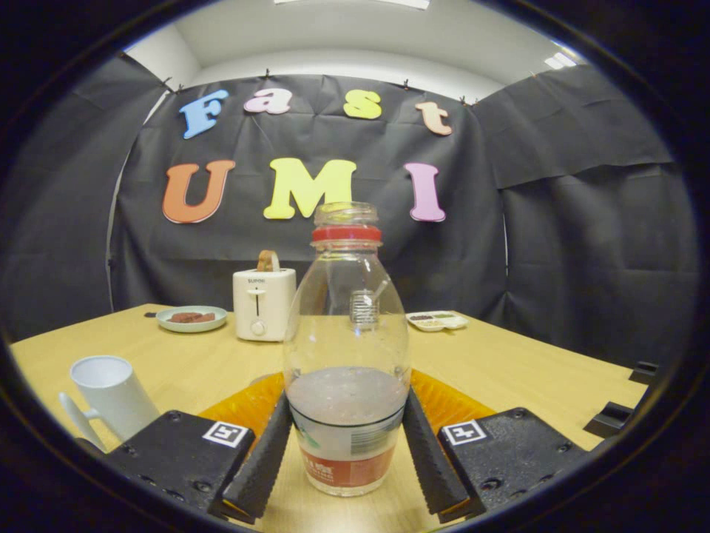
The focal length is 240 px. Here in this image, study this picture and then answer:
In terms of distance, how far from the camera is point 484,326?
57.4 cm

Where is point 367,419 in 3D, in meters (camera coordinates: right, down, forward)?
(0.006, 0.075, 0.085)

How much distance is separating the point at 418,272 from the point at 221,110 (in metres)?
1.290

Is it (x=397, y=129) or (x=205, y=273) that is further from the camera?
(x=397, y=129)

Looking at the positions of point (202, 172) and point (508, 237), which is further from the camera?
point (508, 237)

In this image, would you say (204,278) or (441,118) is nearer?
(204,278)

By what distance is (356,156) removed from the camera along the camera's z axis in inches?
36.22

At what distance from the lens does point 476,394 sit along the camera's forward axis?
24.8cm

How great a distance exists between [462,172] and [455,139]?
234mm

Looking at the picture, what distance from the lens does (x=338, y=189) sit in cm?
88.3

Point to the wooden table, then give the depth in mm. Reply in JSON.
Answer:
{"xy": [531, 370], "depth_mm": 288}

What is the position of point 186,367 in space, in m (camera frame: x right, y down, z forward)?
(-0.257, 0.175, 0.274)

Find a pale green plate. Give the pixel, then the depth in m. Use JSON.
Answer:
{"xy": [191, 319], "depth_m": 0.484}

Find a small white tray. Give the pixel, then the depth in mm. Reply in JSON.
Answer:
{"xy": [436, 320], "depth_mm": 607}

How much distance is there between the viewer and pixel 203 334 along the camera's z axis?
441 mm

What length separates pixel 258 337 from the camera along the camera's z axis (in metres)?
0.434

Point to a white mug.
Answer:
[109,397]

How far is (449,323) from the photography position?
57.0 cm

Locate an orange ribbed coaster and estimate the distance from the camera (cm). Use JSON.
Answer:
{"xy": [450, 403], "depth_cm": 9.0}

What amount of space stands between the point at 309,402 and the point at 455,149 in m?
1.287

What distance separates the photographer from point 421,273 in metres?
0.912

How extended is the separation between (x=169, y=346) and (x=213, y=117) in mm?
1174

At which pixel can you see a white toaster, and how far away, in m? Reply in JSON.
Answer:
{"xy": [263, 303], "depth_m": 0.441}
